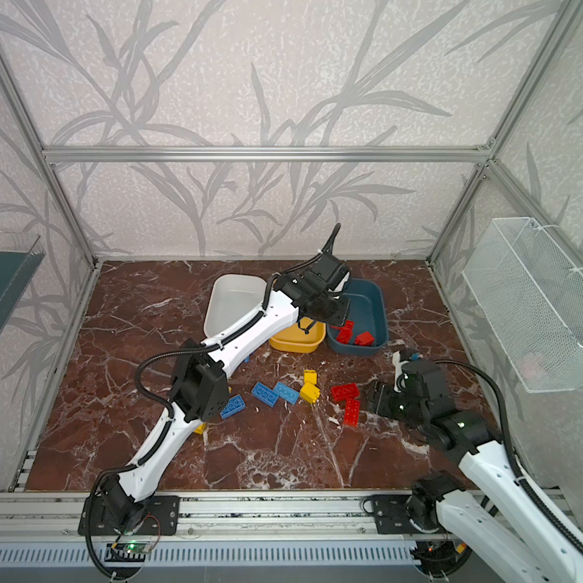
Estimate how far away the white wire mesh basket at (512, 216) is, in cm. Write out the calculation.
Opposite edges: (490, 217), (533, 216)
Physical size ~ 9.6 cm
Apparent size = sqrt((533 - 490)**2 + (217 - 216)**2) = 43 px
Focal length ~ 360 px
Distance from the camera = focal length * physical size / apparent size = 360 * 9.6 / 43 = 80.4 cm
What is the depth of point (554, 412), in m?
0.795
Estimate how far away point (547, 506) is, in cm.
46.2
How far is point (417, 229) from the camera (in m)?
1.188
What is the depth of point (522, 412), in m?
0.889
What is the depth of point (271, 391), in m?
0.913
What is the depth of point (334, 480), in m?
0.799
